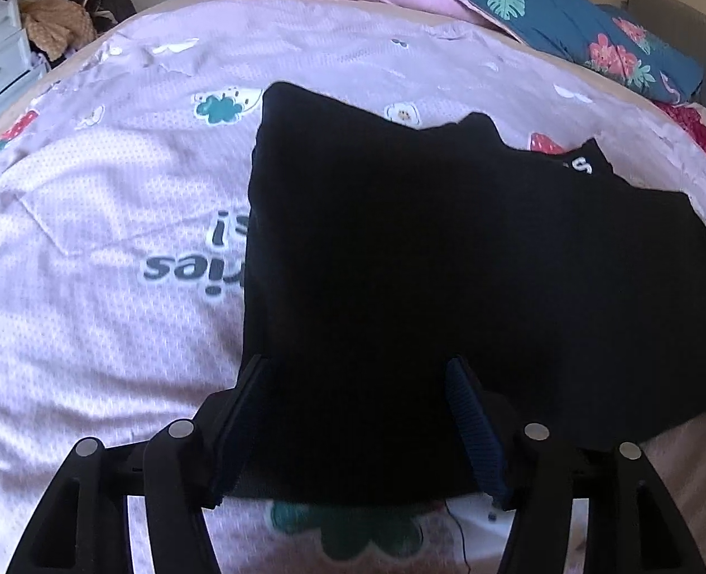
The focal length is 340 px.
distance from camera to the pink bed sheet at (78, 258)	151 mm.
distance camera to the small black garment at (442, 271)	151 mm.
camera range to pixel (392, 114)	265 mm.
camera depth of pixel (520, 453)	69 mm.
depth of pixel (224, 17)	360 mm.
